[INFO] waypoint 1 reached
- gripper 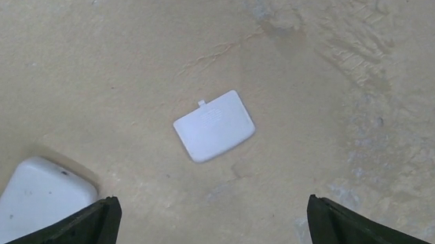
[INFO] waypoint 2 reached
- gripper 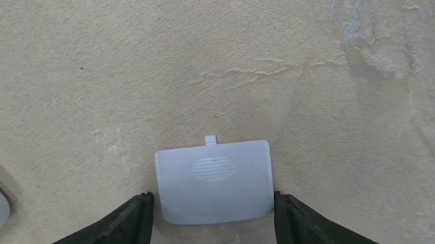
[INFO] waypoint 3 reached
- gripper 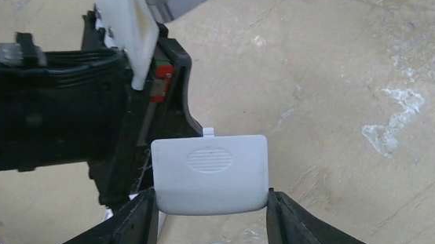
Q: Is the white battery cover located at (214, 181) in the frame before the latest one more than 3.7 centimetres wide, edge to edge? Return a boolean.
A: true
